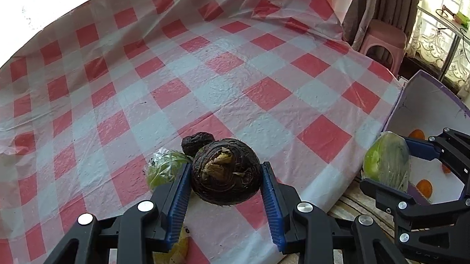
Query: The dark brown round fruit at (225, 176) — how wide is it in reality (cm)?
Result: 3.9
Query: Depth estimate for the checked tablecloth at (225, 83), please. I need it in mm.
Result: 335
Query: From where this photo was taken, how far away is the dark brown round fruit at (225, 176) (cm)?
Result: 10.5
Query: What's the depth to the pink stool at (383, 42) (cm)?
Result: 88.1
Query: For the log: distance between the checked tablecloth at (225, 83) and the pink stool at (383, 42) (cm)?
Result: 112.2
